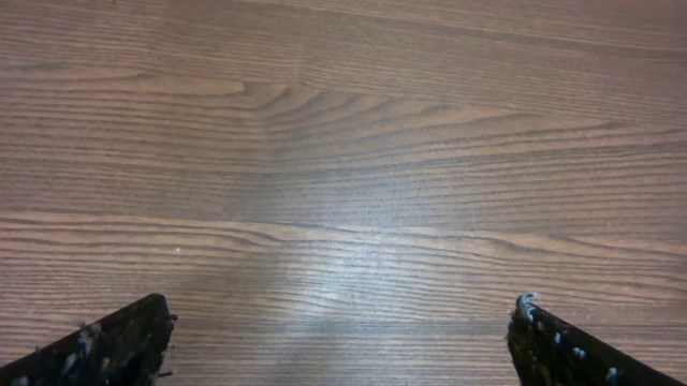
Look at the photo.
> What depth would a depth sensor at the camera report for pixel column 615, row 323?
Somewhere near 11.4 inches.
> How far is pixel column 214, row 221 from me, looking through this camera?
Roughly 10.5 inches.
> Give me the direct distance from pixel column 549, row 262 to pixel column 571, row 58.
approx 8.8 inches
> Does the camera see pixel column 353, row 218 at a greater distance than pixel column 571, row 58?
no
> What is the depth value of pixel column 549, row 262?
Somewhere near 11.6 inches.
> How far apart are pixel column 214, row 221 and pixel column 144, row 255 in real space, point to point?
They're about 2.1 inches apart.
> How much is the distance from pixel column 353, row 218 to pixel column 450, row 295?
approx 3.9 inches
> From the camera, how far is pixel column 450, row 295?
The camera is 10.8 inches from pixel column 450, row 295.
